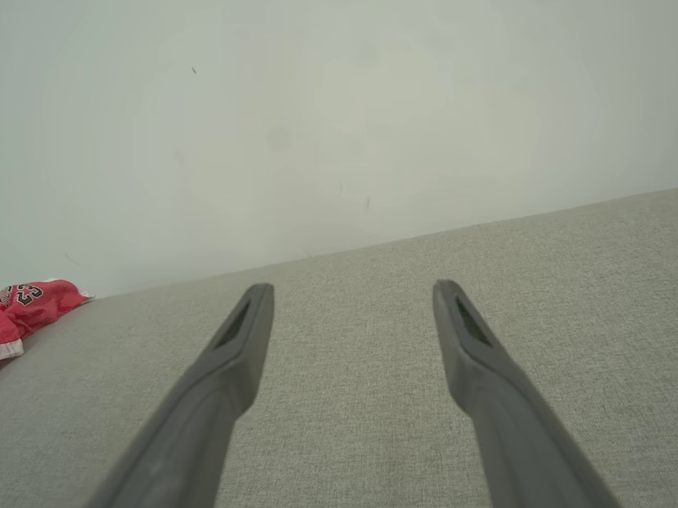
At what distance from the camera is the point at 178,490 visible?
62 mm

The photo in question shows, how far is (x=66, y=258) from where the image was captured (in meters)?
0.768

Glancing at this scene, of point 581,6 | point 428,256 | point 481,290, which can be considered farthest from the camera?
point 581,6

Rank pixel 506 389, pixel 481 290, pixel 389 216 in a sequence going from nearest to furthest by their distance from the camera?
pixel 506 389
pixel 481 290
pixel 389 216

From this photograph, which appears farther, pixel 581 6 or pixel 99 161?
pixel 99 161

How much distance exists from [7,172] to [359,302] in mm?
710

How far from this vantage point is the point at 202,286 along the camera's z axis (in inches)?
19.34

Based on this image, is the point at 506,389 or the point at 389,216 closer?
the point at 506,389

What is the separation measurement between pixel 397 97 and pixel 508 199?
0.211m

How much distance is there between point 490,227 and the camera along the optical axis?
41.4cm

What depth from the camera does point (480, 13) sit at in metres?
0.458

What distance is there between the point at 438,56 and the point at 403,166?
14.7 centimetres

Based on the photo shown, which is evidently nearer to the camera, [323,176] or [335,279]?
[335,279]

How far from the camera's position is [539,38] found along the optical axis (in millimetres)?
457

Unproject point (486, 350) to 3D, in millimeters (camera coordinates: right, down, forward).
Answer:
(31, 20, 82)

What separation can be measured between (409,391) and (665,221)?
0.922ft

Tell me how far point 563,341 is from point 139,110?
24.58 inches

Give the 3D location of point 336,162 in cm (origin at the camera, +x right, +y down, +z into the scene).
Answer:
(-0.3, -13.2, 58.0)

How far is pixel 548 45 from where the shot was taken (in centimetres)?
45.9

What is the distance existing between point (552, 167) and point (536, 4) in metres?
0.199

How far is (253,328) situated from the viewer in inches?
3.68

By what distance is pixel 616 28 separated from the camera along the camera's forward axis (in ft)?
1.425

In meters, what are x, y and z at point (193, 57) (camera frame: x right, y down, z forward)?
(-0.198, -0.268, 0.552)
